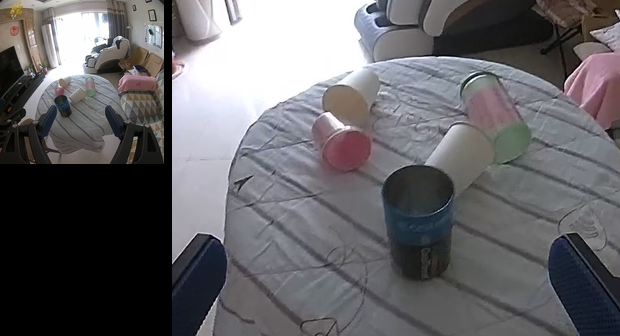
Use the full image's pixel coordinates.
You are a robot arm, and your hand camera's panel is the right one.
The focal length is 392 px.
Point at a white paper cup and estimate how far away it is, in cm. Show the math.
Position in the image: (459, 152)
Endpoints: (442, 137), (480, 174)
Size in pixels = sqrt((480 - 442)**2 + (174 - 137)**2) = 53 px
Actual size ~ 6.4 cm
Distance = focal length * actual size / size in pixels = 392 * 6.4 / 53 = 47.3 cm
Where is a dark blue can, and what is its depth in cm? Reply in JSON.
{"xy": [418, 222], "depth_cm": 32.6}
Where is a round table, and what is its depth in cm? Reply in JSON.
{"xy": [330, 278], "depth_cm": 38.8}
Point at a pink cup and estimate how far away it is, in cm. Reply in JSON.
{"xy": [342, 143], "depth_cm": 49.4}
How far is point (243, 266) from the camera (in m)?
0.406
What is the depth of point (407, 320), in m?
0.347
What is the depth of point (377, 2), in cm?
214.0
